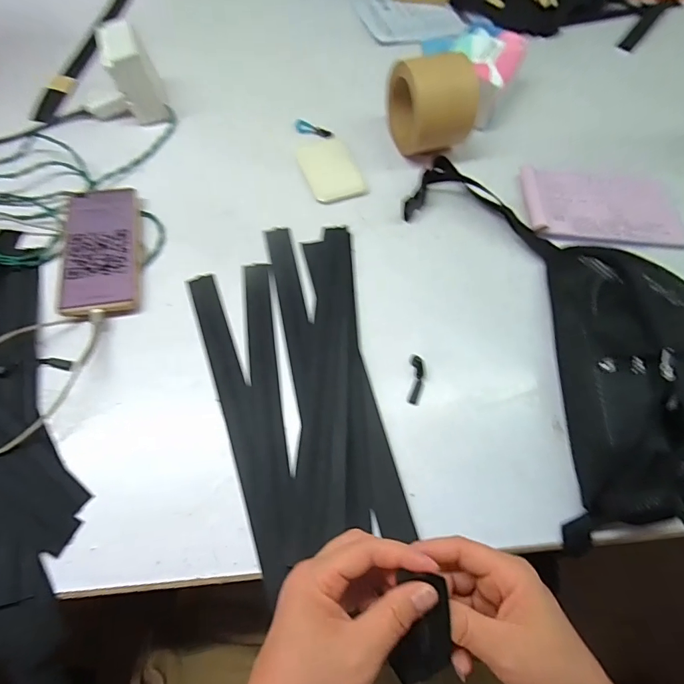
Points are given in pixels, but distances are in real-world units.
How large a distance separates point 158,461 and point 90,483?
5.6 cm

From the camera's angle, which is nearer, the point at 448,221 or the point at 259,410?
the point at 259,410

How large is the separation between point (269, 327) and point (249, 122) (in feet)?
1.074

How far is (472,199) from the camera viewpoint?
0.533 meters

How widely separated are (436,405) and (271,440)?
0.528 ft

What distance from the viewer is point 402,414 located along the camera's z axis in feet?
1.351

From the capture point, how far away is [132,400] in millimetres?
408

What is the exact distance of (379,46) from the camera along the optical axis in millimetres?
683

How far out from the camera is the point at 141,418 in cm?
40.2

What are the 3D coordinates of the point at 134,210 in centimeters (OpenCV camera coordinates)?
(-24.1, -15.2, 50.0)

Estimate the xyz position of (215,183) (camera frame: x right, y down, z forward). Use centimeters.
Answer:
(-15.9, -19.9, 54.1)

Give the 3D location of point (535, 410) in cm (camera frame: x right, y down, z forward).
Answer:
(18.8, 6.6, 42.1)

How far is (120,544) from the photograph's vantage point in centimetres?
35.4

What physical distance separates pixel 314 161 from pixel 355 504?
1.375ft

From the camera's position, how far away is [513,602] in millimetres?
274

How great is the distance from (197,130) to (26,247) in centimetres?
25.7

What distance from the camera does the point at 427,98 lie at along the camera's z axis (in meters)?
0.490

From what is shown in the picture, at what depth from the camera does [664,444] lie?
14.00 inches

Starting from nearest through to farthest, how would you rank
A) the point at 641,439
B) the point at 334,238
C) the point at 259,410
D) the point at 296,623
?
the point at 296,623, the point at 641,439, the point at 259,410, the point at 334,238

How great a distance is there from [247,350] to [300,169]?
259mm

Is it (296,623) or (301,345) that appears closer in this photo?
(296,623)

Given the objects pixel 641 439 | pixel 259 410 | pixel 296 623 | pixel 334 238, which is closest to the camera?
pixel 296 623

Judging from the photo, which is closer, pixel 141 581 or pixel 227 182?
pixel 141 581
